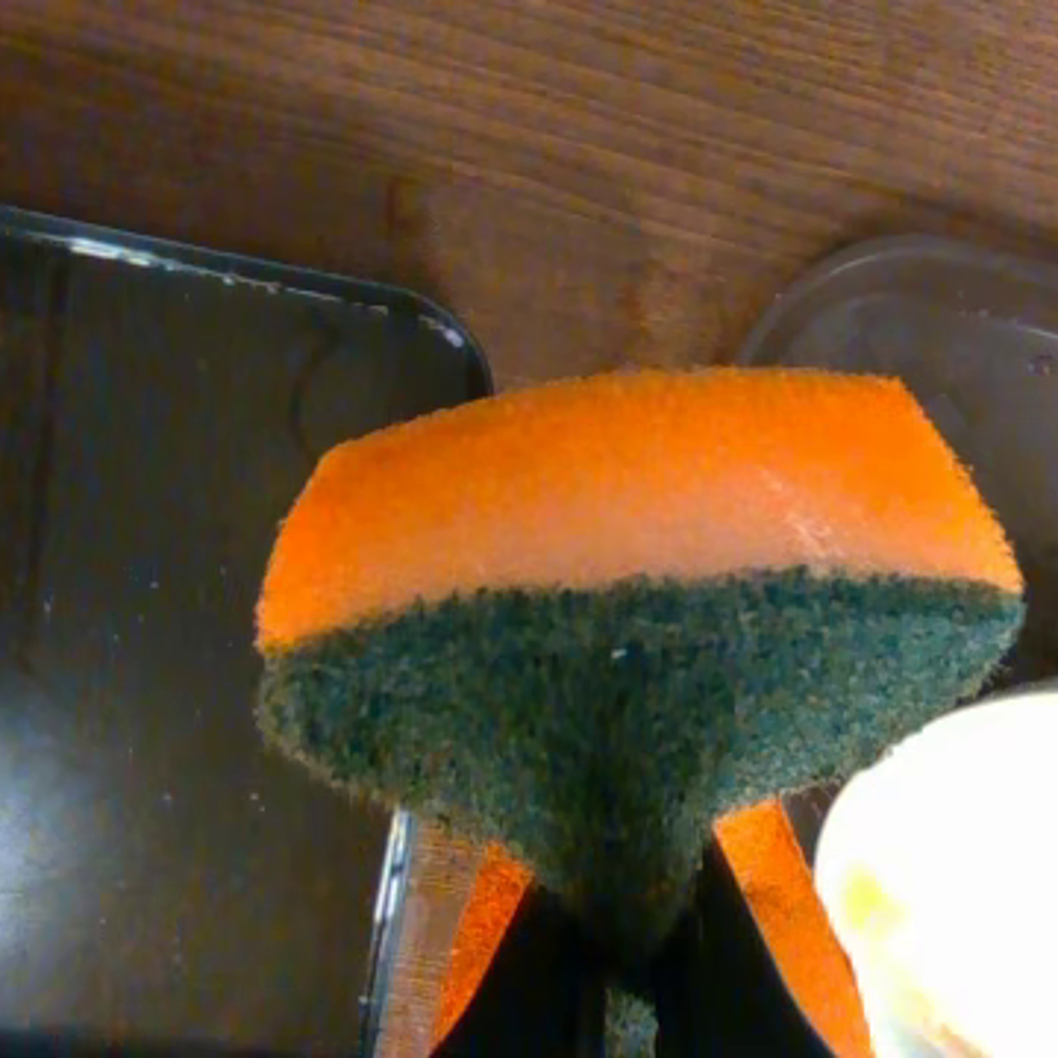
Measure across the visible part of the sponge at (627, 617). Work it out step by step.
True span ≈ 3.9 cm
Edges: (464, 407), (769, 799)
Span in the image = √((769 − 464)² + (799 − 407)²) = 497 px
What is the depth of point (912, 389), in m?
0.264
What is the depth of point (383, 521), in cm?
6.6
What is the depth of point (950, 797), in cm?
21.1
